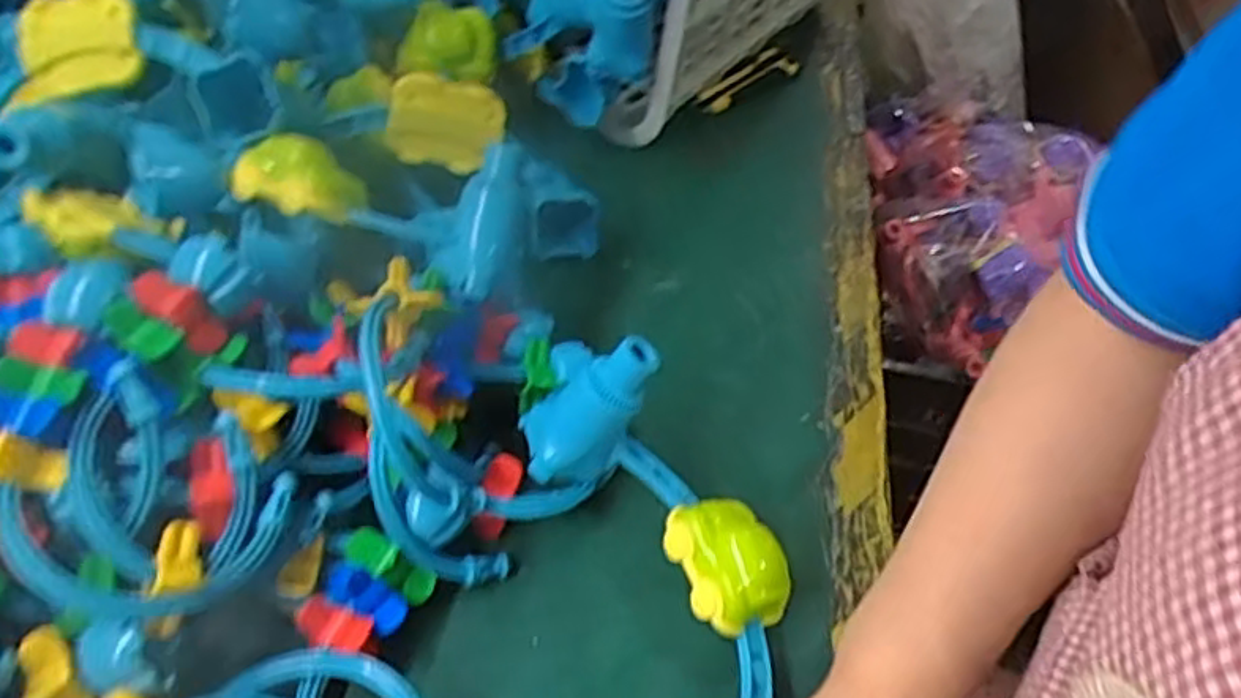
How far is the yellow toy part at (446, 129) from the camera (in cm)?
64.8
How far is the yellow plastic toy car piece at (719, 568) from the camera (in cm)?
55.1
